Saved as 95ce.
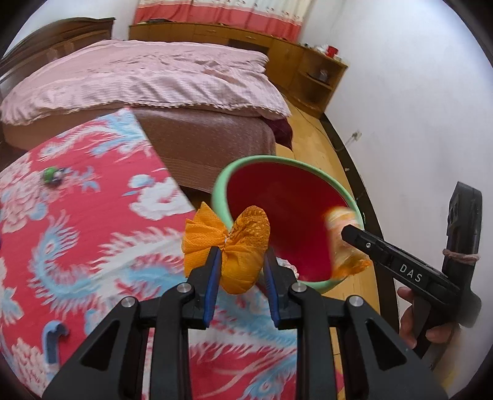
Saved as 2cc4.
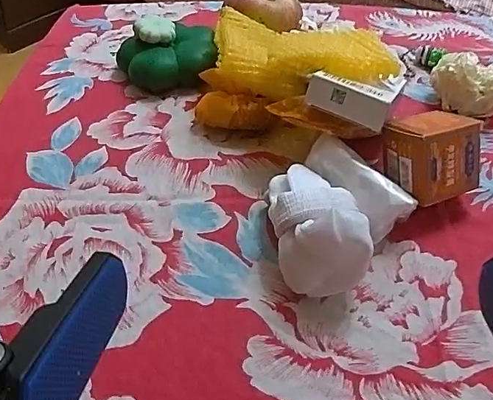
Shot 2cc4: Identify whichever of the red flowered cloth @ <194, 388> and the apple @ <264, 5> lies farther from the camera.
the apple

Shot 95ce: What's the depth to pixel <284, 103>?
~58.9 cm

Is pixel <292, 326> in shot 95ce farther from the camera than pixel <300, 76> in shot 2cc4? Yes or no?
no

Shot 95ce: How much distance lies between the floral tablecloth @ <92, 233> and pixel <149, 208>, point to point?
~7.2 cm

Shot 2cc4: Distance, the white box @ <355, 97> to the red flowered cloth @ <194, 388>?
~17.6 cm

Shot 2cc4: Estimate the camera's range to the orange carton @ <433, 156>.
~24.0 cm

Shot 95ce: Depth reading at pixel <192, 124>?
~53.8 cm

